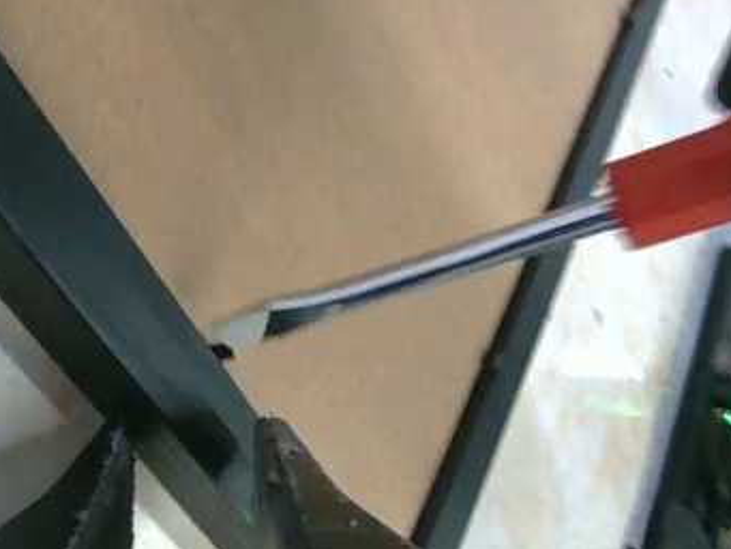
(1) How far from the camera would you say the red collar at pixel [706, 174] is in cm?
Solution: 12.0
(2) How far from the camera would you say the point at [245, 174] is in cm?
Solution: 16.3
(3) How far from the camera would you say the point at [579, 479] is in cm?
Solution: 33.1
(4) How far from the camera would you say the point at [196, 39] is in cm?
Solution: 15.2
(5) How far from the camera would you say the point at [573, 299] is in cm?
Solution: 32.3
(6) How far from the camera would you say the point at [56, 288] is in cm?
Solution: 12.0
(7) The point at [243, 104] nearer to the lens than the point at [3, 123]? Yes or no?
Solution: No.
